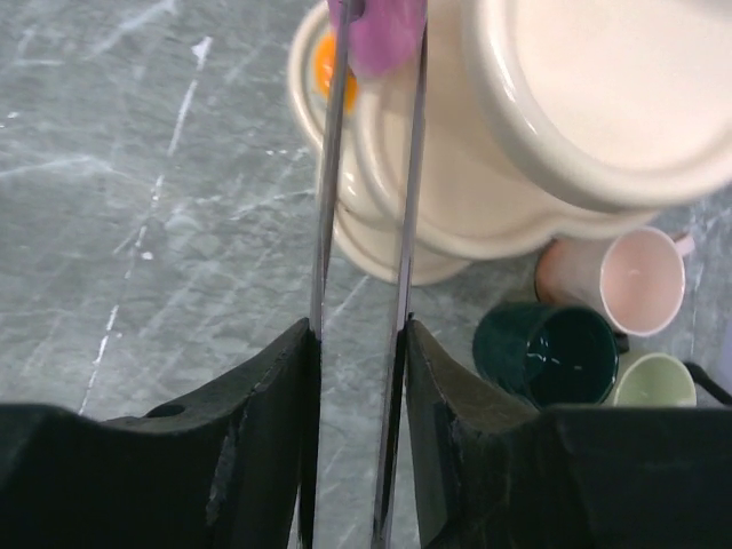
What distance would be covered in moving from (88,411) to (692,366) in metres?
0.568

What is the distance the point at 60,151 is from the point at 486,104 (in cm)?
31.0

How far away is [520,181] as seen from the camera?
266mm

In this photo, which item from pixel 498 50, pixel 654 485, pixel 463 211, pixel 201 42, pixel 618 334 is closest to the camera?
pixel 654 485

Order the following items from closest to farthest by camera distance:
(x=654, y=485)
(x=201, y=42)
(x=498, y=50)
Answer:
(x=654, y=485) → (x=498, y=50) → (x=201, y=42)

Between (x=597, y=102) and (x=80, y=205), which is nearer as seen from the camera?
(x=597, y=102)

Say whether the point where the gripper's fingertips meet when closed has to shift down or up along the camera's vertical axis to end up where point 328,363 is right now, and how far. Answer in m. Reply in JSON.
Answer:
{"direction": "down", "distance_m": 0.057}

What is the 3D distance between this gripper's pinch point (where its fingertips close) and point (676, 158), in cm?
12.1

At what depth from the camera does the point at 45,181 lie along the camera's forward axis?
313 mm

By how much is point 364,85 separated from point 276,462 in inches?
7.59

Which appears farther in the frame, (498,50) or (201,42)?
(201,42)

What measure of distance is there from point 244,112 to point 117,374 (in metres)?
0.219

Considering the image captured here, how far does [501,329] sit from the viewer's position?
37.0cm

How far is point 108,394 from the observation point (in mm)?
326

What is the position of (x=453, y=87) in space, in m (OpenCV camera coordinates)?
(0.044, -0.103, 0.250)

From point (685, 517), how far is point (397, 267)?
13.67 inches

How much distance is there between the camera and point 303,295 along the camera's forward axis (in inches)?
14.40

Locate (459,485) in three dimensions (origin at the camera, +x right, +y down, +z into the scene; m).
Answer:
(0.010, 0.026, 0.054)

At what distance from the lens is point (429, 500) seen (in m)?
0.079

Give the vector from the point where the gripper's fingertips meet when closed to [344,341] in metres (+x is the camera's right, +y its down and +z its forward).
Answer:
(-0.020, 0.040, 0.227)

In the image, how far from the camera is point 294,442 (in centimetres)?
11.3

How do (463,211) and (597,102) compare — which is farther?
(463,211)

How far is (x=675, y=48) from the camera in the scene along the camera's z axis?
155mm

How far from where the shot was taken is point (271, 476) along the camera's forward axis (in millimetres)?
90

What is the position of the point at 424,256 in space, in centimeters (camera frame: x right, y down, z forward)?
(4.3, -1.3, 38.5)

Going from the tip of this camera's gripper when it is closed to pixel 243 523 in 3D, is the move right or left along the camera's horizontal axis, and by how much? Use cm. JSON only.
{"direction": "left", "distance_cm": 1.7}

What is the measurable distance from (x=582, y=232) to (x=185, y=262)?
0.909 feet
